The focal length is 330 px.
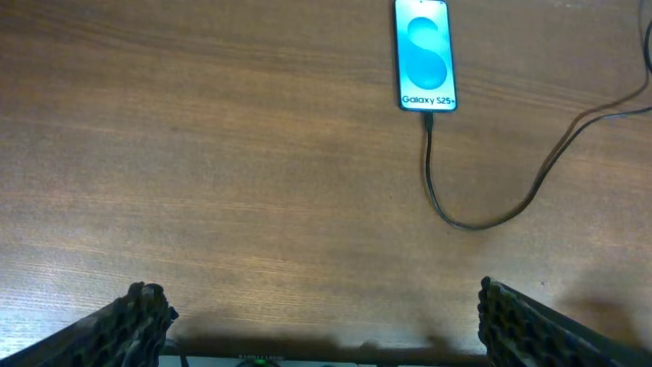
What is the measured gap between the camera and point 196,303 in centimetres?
34.5

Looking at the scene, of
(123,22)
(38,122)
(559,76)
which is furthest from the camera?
(559,76)

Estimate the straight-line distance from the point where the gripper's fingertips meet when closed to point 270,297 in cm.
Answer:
28.2

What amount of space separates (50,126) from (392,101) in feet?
1.279

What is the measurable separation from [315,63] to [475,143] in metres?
0.227

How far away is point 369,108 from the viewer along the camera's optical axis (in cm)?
41.0

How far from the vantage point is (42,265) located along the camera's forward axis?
0.331 metres

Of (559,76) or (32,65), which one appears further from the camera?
(559,76)

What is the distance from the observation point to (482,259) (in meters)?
0.398

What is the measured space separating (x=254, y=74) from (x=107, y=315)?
36.4 cm

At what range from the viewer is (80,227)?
13.44 inches

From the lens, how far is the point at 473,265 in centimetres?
39.5

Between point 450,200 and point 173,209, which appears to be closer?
point 173,209

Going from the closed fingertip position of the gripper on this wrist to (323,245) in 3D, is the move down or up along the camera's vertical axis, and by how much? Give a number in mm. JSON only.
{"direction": "down", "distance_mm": 35}

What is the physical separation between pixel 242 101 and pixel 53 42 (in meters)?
0.220

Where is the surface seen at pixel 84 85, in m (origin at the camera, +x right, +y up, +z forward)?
(-0.272, 0.111, 0.367)

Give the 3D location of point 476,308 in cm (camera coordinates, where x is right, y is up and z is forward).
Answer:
(17.6, -14.6, 38.6)

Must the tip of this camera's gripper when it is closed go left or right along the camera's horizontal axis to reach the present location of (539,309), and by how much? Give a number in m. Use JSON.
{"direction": "right", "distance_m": 0.049}

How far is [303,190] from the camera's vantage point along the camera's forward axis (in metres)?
0.381

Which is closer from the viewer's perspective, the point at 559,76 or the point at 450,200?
the point at 450,200

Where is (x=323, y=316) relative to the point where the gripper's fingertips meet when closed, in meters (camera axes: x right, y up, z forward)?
(-0.003, -0.110, 0.265)

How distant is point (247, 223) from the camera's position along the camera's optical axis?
36.6 centimetres

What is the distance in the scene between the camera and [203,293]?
0.347 m

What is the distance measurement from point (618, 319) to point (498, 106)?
30.7 centimetres

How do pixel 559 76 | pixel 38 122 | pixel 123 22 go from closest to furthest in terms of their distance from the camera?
1. pixel 38 122
2. pixel 123 22
3. pixel 559 76

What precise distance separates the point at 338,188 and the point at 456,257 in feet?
0.538

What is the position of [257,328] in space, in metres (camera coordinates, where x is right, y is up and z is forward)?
(-0.074, -0.153, 0.349)
